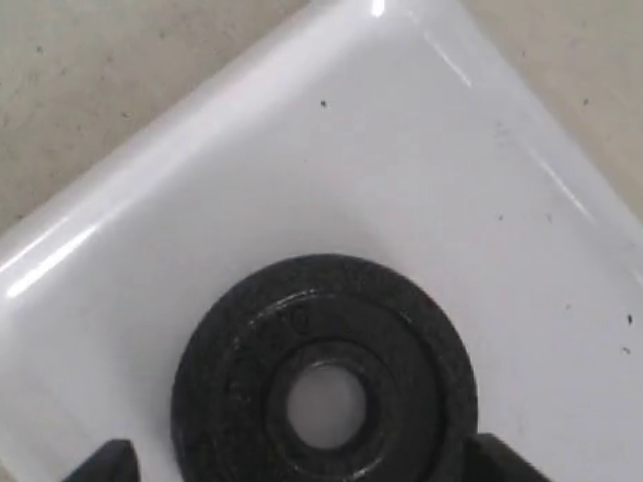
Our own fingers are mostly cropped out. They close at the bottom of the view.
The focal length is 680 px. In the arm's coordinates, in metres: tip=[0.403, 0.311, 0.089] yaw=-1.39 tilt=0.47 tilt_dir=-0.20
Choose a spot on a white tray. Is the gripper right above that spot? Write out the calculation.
White tray: pixel (375, 134)
Where the gripper would land: (249, 429)
Error right in the image ≈ 0.042 m
Error up in the image ≈ 0.096 m
Image right, in the arm's axes = (cos(yaw), sin(yaw)) = (cos(-1.39), sin(-1.39)) = (0.180, -0.984)
Image up, in the arm's axes = (-sin(yaw), cos(yaw)) = (0.984, 0.180)
Move = error right × image right + error up × image up = 0.042 × (0.180, -0.984) + 0.096 × (0.984, 0.180) = (0.102, -0.024) m
Goal = tip + move = (0.403, 0.311) + (0.102, -0.024) = (0.505, 0.287) m
Length of the move = √(0.102² + (-0.024)²) = 0.105 m
Lined up (within 0.02 m)? 0.105 ≥ 0.02, so no
